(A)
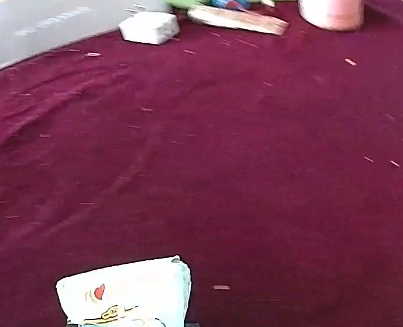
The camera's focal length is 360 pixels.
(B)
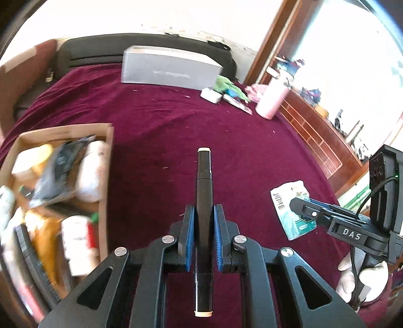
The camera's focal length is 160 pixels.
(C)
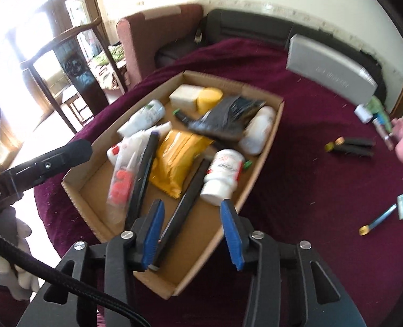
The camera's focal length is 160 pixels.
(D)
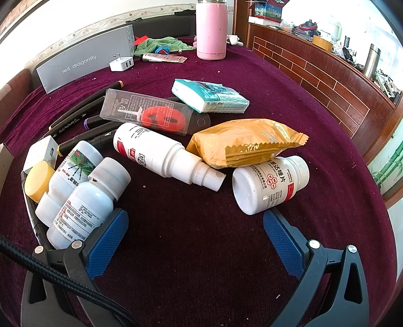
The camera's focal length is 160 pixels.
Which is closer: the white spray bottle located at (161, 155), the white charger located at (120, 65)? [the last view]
The white spray bottle

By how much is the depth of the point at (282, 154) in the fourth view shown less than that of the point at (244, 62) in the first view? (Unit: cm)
18.2 centimetres

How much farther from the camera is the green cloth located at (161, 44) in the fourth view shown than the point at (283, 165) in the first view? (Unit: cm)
13.2 centimetres

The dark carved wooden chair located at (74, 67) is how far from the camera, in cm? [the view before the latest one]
Approximately 47.2 centimetres

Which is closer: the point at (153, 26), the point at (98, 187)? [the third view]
The point at (98, 187)

